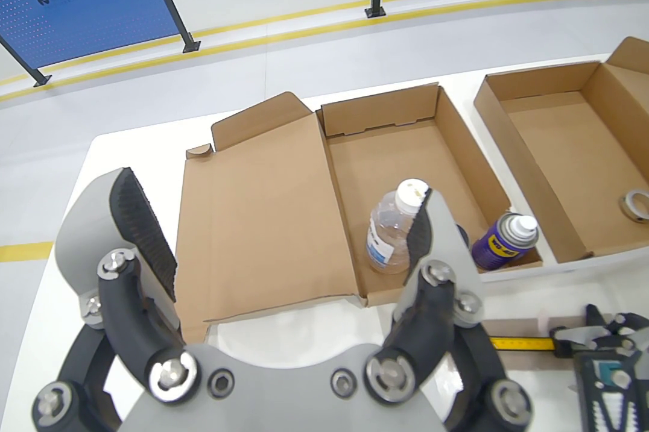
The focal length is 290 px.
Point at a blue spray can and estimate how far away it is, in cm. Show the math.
Pixel: (505, 239)
Endpoints: (492, 224), (518, 258)
Span in the image = √((518 - 492)² + (258 - 224)²) = 43 px
Real span ≈ 4.7 cm
Distance = focal length × real span / span in the image = 290 × 4.7 / 43 = 31.7 cm
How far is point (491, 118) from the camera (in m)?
0.480
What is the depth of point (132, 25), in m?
2.209
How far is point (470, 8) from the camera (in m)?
2.044
